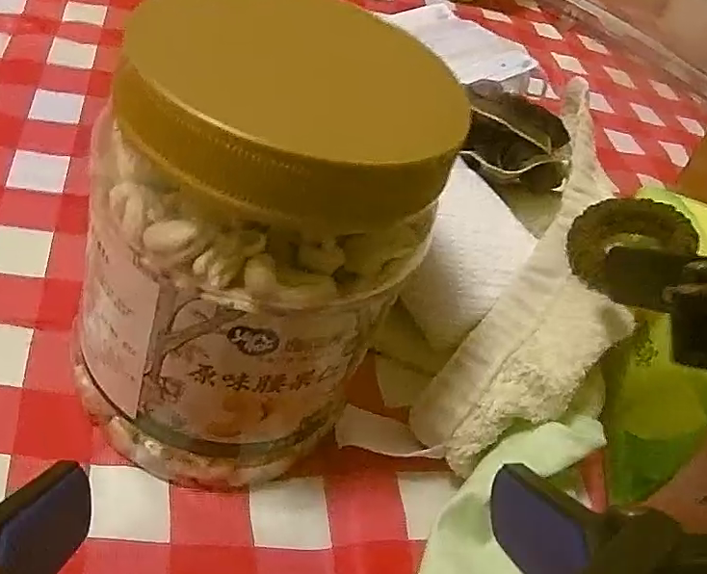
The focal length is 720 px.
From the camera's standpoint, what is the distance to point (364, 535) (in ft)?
0.778

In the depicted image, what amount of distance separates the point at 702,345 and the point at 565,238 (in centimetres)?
12.4

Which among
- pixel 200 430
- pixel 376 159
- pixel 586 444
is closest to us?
pixel 376 159

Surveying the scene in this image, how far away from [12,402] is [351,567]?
0.428 feet

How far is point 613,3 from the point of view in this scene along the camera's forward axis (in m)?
0.612

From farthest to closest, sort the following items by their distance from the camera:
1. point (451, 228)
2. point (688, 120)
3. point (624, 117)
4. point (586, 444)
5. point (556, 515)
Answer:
point (688, 120) → point (624, 117) → point (451, 228) → point (586, 444) → point (556, 515)

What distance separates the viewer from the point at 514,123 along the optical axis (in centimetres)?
27.8

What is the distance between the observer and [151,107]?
0.502 ft

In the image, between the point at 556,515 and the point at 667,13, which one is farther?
the point at 667,13

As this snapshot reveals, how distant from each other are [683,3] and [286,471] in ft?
1.907

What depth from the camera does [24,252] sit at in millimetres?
277

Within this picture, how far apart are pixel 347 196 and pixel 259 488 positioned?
12.4 centimetres

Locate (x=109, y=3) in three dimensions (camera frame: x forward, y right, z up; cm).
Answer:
(43.8, -16.1, 19.2)

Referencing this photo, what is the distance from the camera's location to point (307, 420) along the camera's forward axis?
0.741 feet

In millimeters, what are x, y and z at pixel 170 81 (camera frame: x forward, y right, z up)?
(154, -40, 46)

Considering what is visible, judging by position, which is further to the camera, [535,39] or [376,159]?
[535,39]

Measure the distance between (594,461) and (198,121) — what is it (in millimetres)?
217

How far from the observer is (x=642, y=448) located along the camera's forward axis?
25.1 centimetres

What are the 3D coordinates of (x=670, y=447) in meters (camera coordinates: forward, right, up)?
(0.234, 0.113, -0.056)

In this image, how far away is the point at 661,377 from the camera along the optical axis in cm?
25.1

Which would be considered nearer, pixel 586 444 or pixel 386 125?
pixel 386 125

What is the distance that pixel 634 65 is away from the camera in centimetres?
62.4

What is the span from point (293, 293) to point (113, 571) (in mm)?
108
